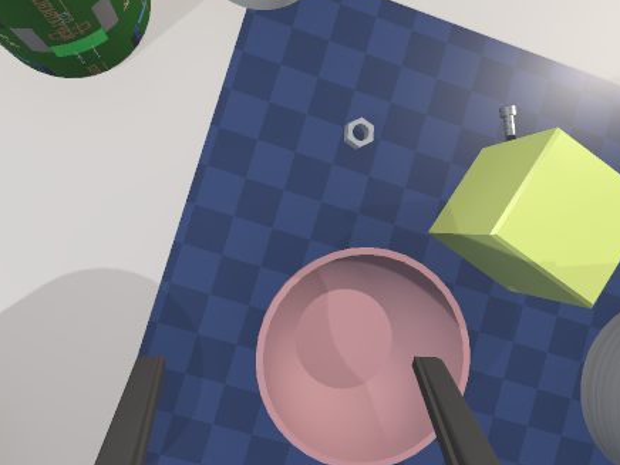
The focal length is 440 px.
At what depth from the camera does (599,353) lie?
0.247 metres

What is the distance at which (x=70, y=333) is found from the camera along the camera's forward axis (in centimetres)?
19.6

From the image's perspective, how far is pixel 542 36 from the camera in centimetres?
24.6

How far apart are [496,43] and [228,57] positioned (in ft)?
0.465

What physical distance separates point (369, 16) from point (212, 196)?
12.2 cm

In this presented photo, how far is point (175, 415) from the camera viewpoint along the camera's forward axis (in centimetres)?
20.6

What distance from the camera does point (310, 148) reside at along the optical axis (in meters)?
0.218

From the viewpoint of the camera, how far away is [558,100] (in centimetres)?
24.7

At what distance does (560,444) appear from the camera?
25.0 centimetres

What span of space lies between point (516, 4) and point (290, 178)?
0.154m

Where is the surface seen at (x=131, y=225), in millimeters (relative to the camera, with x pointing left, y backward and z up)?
(86, -201, 3)

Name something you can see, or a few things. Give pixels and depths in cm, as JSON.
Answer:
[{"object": "nut", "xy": [364, 128], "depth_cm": 22.1}, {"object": "bowl", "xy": [357, 356], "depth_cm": 22.1}, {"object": "cube", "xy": [543, 218], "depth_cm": 18.5}, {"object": "bolt", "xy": [508, 121], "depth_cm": 23.5}]

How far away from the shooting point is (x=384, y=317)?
224 mm

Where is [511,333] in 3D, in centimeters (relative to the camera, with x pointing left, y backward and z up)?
(-10.3, -24.3, -5.2)
